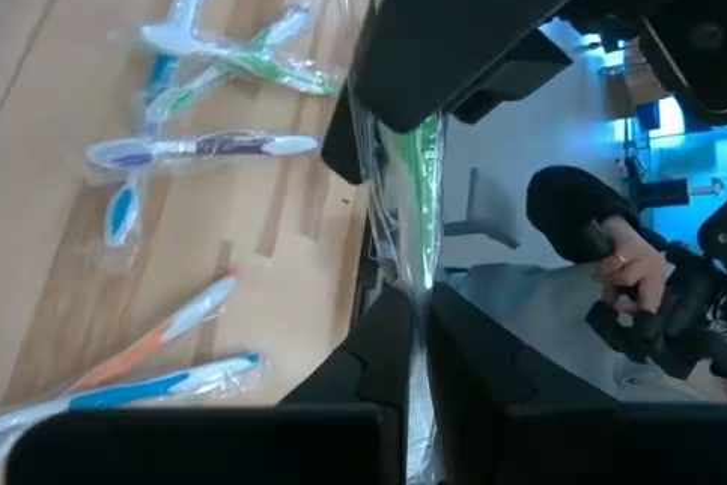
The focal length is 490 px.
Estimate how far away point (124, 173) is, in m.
0.26
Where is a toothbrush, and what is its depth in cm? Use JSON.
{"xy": [199, 309], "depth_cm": 28.2}
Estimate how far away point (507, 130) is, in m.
2.96
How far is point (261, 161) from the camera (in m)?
0.34
